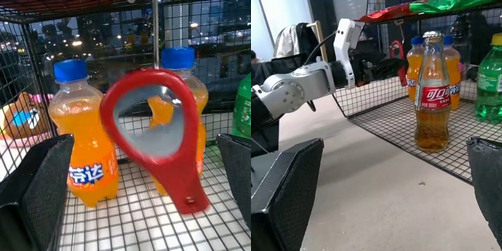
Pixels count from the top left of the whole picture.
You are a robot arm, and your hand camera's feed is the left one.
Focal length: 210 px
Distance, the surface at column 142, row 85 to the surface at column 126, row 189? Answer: roughly 8.1 in
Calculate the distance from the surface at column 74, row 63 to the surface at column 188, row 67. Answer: roughly 4.2 in
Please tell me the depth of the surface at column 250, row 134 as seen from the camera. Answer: roughly 9.3 in
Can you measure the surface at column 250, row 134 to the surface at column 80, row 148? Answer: roughly 7.6 in
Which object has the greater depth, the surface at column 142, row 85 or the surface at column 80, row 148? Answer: the surface at column 80, row 148
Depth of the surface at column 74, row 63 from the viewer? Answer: roughly 7.6 in
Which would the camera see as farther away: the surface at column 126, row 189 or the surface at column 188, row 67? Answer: the surface at column 126, row 189
